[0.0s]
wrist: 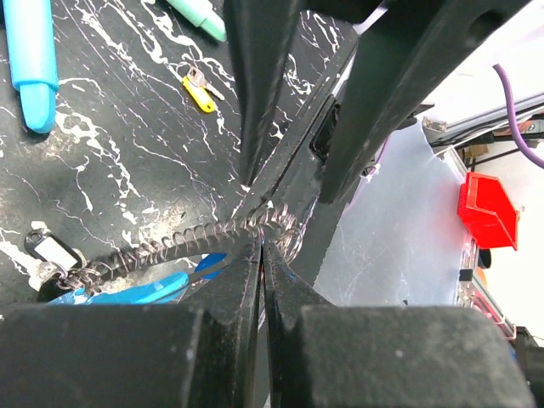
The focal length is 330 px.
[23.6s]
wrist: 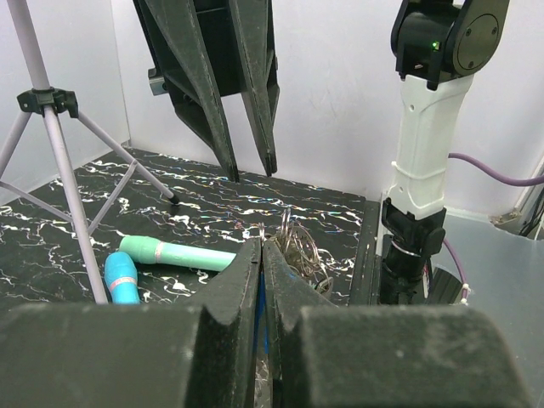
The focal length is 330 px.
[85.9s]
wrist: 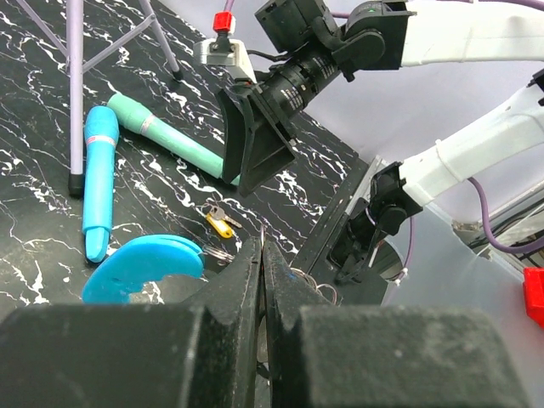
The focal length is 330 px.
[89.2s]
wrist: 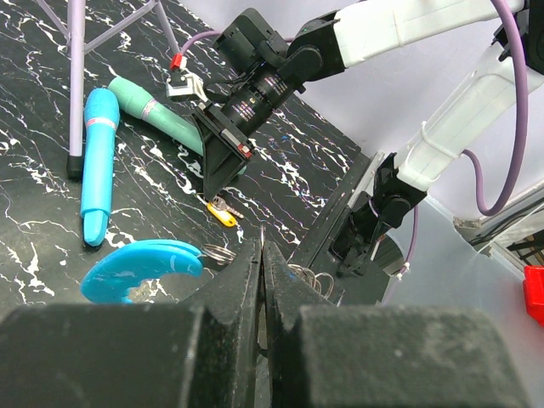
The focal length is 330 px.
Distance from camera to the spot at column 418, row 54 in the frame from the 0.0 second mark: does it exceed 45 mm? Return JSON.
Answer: {"result": true}
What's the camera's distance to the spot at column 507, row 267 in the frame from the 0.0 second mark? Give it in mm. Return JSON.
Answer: {"result_mm": 2328}
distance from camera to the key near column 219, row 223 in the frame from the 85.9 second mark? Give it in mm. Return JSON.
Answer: {"result_mm": 492}
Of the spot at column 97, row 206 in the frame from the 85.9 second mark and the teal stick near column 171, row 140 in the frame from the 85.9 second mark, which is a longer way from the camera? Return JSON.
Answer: {"result": "teal stick near column 171, row 140 in the frame from the 85.9 second mark"}
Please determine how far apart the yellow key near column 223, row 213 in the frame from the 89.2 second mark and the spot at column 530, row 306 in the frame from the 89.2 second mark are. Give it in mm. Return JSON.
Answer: {"result_mm": 691}
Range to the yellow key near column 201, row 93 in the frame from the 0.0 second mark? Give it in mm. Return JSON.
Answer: {"result_mm": 389}
